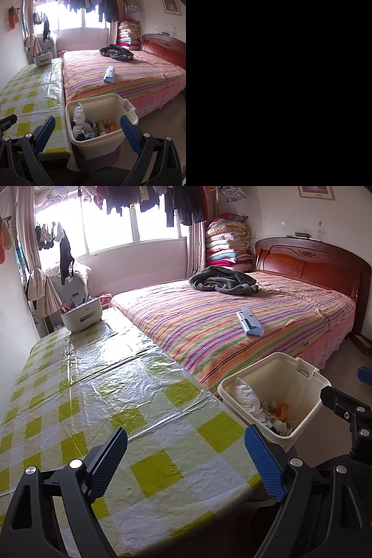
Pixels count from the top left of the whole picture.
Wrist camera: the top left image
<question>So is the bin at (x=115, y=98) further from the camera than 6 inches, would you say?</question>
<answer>Yes</answer>
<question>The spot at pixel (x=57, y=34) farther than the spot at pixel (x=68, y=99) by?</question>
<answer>Estimated 66.5 inches.</answer>
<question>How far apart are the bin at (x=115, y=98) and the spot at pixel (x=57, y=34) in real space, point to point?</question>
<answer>107.2 inches or so.</answer>
